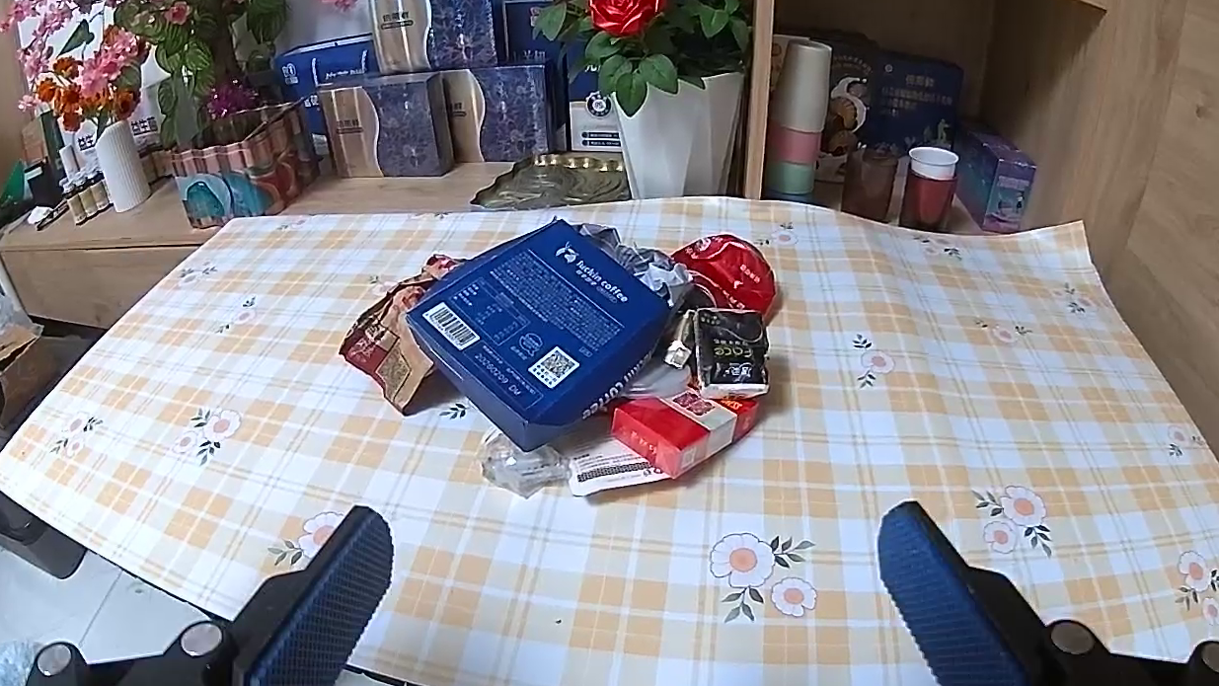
[request] Not the length, the width: how wide is the dark snack bag at column 732, row 341, in cm? Just the number.
[reply] 5.2
[request] What's the depth of the yellow plaid floral cloth in this frame, in cm? Just the number.
[reply] 47.8
[request] Find the distance between the dark snack bag at column 732, row 341 and the camera. Answer in cm. Just the number.
[reply] 43.1
